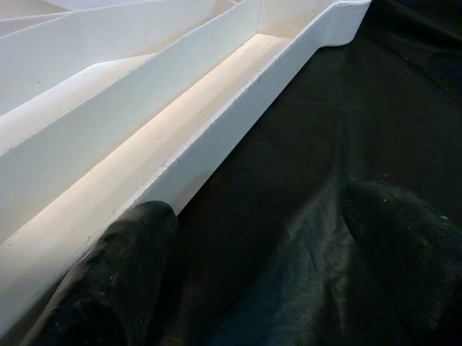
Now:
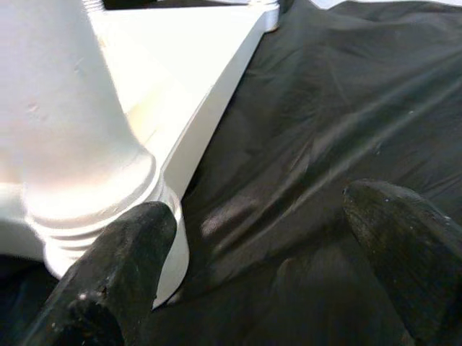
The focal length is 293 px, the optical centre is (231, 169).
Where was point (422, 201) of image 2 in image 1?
on the gripper
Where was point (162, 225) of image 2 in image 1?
on the gripper
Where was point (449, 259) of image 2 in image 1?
on the gripper
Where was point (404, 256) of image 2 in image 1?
on the gripper
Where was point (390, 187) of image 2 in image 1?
on the gripper
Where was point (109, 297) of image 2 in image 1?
on the gripper
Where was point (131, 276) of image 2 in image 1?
on the gripper
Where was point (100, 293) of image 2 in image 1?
on the gripper
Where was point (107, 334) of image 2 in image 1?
on the gripper
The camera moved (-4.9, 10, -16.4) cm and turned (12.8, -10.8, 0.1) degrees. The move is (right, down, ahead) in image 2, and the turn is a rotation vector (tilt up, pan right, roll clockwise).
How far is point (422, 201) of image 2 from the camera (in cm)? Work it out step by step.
Match in image 1: it moves with the camera, so can't triangulate
Depth by eye: about 7.8 cm
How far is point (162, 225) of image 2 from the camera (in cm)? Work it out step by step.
Match in image 1: it moves with the camera, so can't triangulate
Depth by eye: about 9.0 cm
